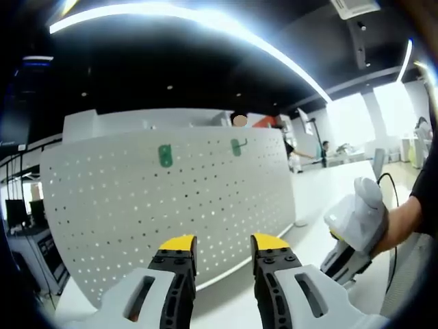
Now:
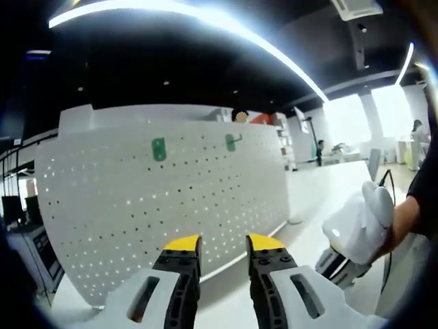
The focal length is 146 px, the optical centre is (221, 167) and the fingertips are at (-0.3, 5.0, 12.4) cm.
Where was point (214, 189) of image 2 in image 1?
[221, 194]
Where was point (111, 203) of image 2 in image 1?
[119, 209]
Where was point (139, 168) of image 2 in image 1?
[146, 175]
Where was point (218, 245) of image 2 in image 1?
[225, 248]
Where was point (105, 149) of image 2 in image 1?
[112, 156]
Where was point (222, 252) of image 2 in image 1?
[228, 256]
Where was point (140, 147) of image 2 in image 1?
[147, 153]
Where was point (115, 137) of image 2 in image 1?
[121, 144]
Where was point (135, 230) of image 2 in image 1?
[142, 236]
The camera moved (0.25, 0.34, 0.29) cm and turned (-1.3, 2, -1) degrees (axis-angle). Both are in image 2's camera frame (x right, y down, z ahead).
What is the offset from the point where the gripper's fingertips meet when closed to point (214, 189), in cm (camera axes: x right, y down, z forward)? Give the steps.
In image 1: (221, 194)
Lens distortion: small
Without the rotation = (221, 194) rotated by (1.3, -2, 1) degrees = (215, 191)
Disparity in y = 191 - 189 = 2 px, too small to triangulate
Depth ~ 32.5 cm
Right of the camera = (x - centre x) * depth / focal length = (214 - 221) * 32.5 / 146 = -1.6 cm
Down from the camera = (y - centre y) * depth / focal length = (189 - 167) * 32.5 / 146 = 4.9 cm
Offset = (right, down, depth) - fingertips = (-1.6, 4.9, 32.5) - (-0.3, 5.0, 12.4) = (-1.3, -0.1, 20.1) cm
Is that point where the fingertips would close? no
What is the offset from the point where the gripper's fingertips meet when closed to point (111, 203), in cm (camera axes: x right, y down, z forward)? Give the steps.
In image 1: (119, 209)
Lens distortion: too large to triangulate
Depth ~ 19.6 cm
Right of the camera ~ -19.3 cm
Down from the camera ~ 6.2 cm
Offset = (right, down, depth) - fingertips = (-19.3, 6.2, 19.6) - (-0.3, 5.0, 12.4) = (-19.0, 1.2, 7.2) cm
Is that point where the fingertips would close? no
